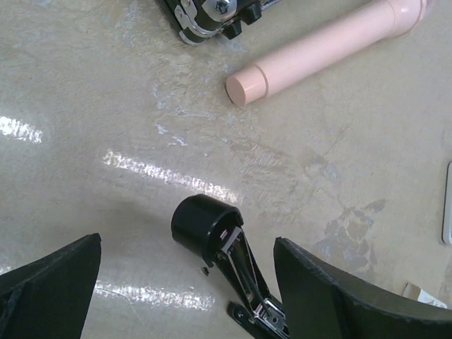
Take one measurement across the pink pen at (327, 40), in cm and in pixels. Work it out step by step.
Actual size ~ 3.1 cm
Endpoints: (321, 27), (337, 61)
Apparent size = sqrt((337 - 321)**2 + (61 - 27)**2) = 38 px
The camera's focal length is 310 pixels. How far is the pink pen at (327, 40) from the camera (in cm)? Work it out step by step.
Depth = focal length * actual size / apparent size = 310 * 3.1 / 38 = 25.3 cm
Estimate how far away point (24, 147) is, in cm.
19.5
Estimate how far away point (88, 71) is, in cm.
20.8
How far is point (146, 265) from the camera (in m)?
0.229
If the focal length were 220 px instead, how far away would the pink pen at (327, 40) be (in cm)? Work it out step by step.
Depth = focal length * actual size / apparent size = 220 * 3.1 / 38 = 17.9 cm
